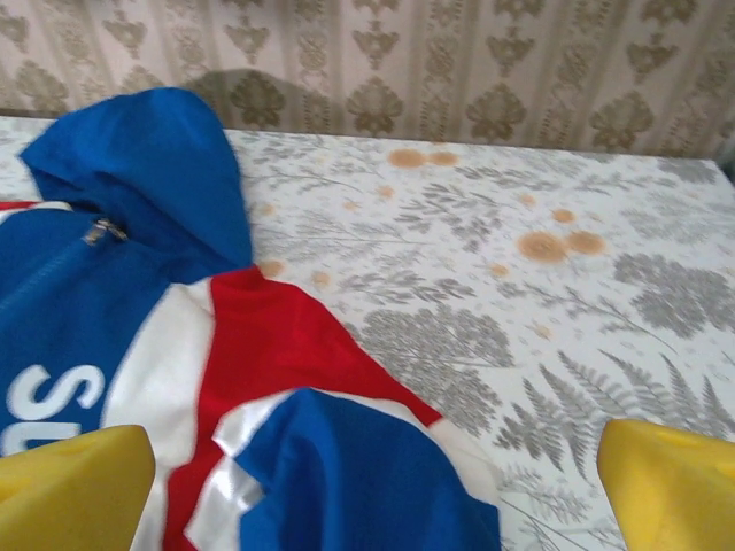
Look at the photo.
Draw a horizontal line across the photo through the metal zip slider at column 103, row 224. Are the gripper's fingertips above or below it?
below
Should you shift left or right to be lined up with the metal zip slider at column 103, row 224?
left
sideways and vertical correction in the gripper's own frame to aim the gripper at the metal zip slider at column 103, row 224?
left by 17.8 cm and down by 2.3 cm
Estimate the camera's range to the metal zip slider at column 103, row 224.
29.7 cm
